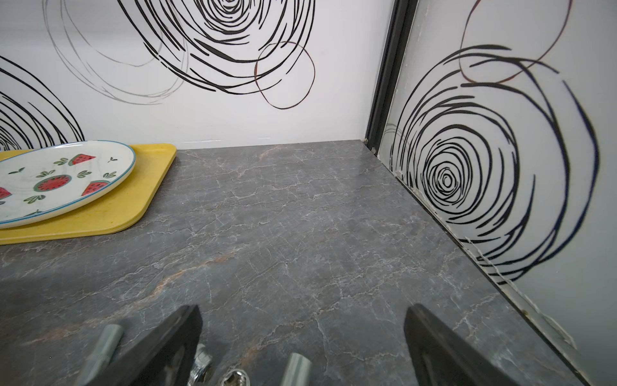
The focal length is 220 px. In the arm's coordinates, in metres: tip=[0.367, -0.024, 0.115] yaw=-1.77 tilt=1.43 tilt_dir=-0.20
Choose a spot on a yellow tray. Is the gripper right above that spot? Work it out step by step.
Yellow tray: pixel (119, 209)
Going straight down, the gripper lands: below the picture
Error right in the picture ≈ -0.250 m
Error up in the picture ≈ 0.176 m
Picture right, in the arm's axes = (cos(yaw), sin(yaw)) = (cos(-1.77), sin(-1.77)) = (-0.198, -0.980)
Picture up, in the arm's axes = (-sin(yaw), cos(yaw)) = (0.980, -0.198)
Move = error right × picture right + error up × picture up = -0.250 × (-0.198, -0.980) + 0.176 × (0.980, -0.198) = (0.222, 0.210) m
Goal = tip + move = (0.367, -0.024) + (0.222, 0.210) = (0.589, 0.186) m
Distance to move = √(0.222² + 0.210²) = 0.306 m
Lined up (within 0.02 m)? 0.306 ≥ 0.02, so no
